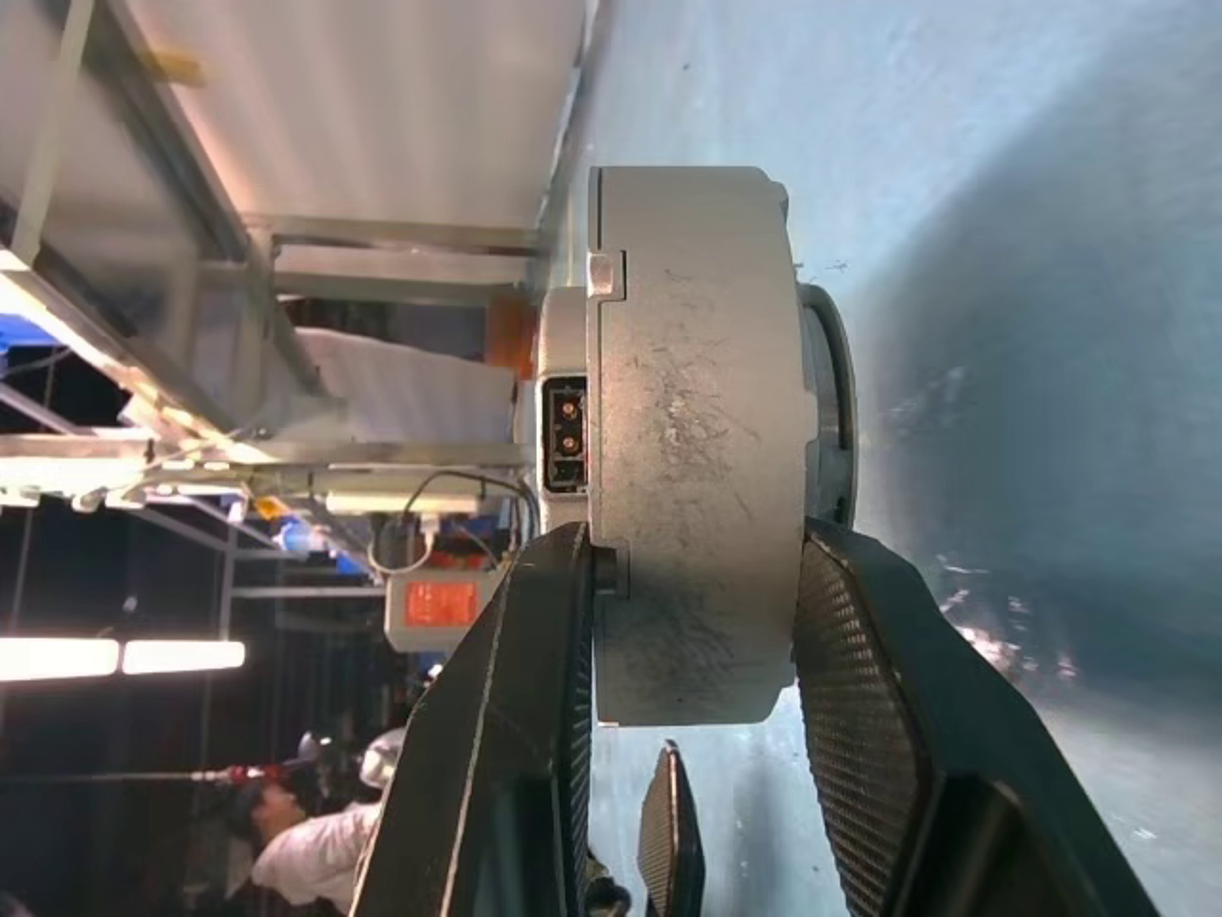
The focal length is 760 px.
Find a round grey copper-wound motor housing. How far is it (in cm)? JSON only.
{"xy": [694, 409], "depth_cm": 9.1}
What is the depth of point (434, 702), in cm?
6.8
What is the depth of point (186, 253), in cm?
83.6
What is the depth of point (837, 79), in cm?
19.9
